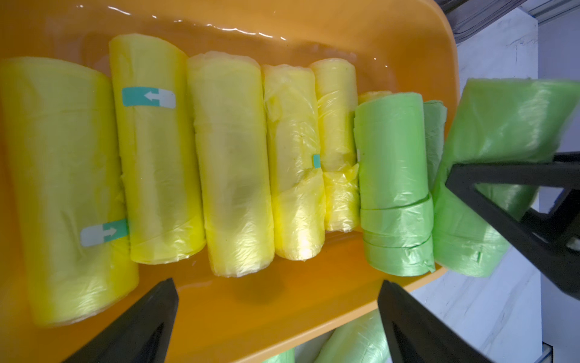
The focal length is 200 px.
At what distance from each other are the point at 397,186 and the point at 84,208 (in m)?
0.187

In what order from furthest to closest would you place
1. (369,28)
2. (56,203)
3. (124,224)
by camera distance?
(369,28) → (124,224) → (56,203)

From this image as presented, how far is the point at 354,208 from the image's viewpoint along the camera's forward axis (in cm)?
17.0

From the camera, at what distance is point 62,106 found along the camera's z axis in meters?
0.103

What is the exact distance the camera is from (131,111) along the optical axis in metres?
0.117

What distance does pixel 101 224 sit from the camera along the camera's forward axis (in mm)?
113

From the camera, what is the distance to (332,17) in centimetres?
18.7

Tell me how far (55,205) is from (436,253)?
24.3 cm

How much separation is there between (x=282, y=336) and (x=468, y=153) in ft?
0.557

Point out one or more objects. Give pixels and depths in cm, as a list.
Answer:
- green roll [393, 182]: 13.9 cm

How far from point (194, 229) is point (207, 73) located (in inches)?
3.60

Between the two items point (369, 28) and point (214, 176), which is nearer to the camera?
point (214, 176)

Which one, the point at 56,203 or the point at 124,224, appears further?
the point at 124,224

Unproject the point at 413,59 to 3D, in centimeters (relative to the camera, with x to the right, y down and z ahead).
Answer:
(14.2, -12.6, 22.8)

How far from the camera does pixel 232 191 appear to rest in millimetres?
129

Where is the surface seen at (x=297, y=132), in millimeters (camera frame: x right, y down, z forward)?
(7, -31, 147)

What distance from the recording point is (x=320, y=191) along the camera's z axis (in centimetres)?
16.0

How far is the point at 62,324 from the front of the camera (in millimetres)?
104
